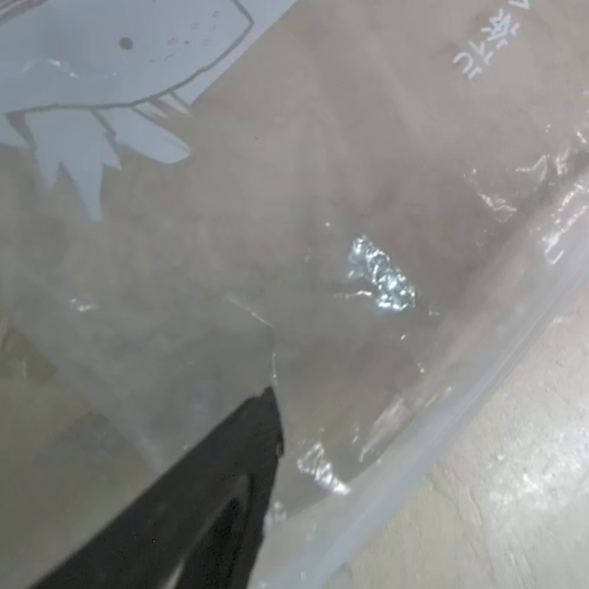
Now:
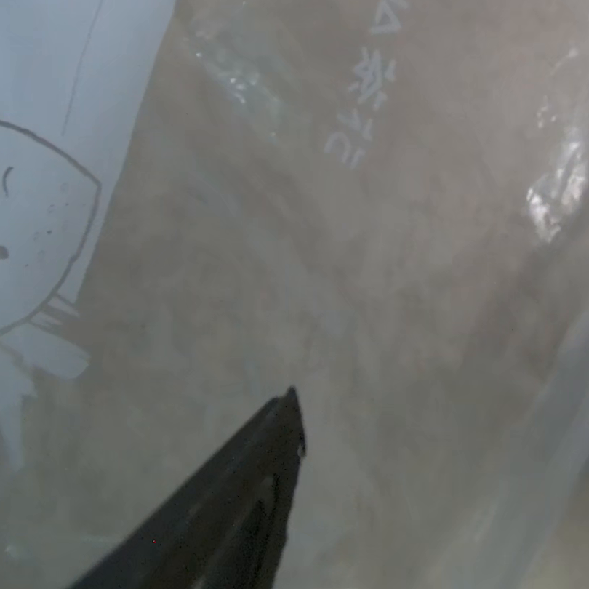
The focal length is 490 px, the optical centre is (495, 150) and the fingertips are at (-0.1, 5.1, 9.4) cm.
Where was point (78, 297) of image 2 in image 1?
[195, 102]
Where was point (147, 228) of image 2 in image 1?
[279, 71]
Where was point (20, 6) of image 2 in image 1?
out of view
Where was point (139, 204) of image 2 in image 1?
[281, 51]
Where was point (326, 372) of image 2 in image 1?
[385, 225]
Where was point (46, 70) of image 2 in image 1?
out of view
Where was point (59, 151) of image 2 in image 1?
out of view
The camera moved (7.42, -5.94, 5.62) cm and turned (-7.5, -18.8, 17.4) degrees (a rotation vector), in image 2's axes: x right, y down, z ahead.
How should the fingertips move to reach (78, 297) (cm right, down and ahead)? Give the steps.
Same point in image 1: (195, 102)
Lens distortion: small
Corrected for the turn = (195, 102) rotated by (7.5, 18.8, -17.4) degrees = (372, 106)
Parallax in x = 372 - 78 = 294 px
Pixels from centre = 372 - 495 = -123 px
Depth = (focal length * move right - pixels from centre * move ahead) / parallax = (490 * 7.42 - (-123) * 5.62) / 294 = (3635.8 - (-691.26)) / 294 = 4327.06 / 294 = 14.7 cm
Right of the camera ≈ -12.5 cm
Down from the camera ≈ 4.2 cm
Offset = (right, down, depth) - fingertips = (-12.5, 4.2, 14.7) - (-0.1, 5.1, 9.4) = (-12.4, -0.9, 5.3) cm
Between the fingers? no
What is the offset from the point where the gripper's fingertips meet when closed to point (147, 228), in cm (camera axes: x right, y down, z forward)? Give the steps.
Same point in image 1: (279, 71)
Lens distortion: small
Corrected for the turn = (279, 71) rotated by (7.5, 18.8, -17.4) degrees = (426, 55)
Parallax in x = 426 - 147 = 279 px
Pixels from centre = 426 - 495 = -69 px
Depth = (focal length * move right - pixels from centre * move ahead) / parallax = (490 * 7.42 - (-69) * 5.62) / 279 = (3635.8 - (-387.78)) / 279 = 4023.58 / 279 = 14.4 cm
Right of the camera = (x - centre x) * depth / focal length = (147 - 495) * 14.4 / 490 = -10.2 cm
Down from the camera = (y - centre y) * depth / focal length = (228 - 150) * 14.4 / 490 = 2.3 cm
Offset = (right, down, depth) - fingertips = (-10.2, 2.3, 14.4) - (-0.1, 5.1, 9.4) = (-10.1, -2.8, 5.0) cm
Between the fingers? no
